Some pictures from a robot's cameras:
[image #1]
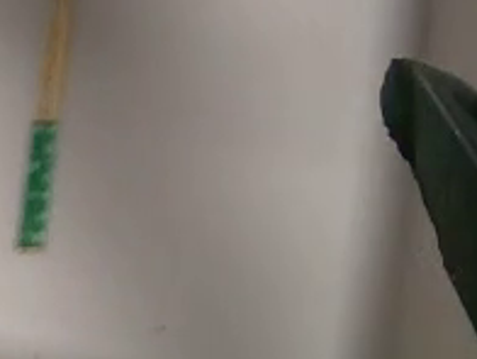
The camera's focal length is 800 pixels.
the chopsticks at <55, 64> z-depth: 0.449 meters
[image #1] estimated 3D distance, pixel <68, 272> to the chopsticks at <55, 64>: 0.119 meters
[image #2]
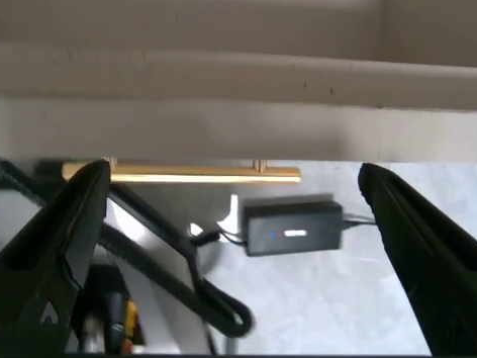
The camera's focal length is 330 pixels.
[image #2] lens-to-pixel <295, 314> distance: 0.797 meters
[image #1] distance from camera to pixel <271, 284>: 0.455 meters
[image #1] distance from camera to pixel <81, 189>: 0.444 meters
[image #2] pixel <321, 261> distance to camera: 0.766 meters
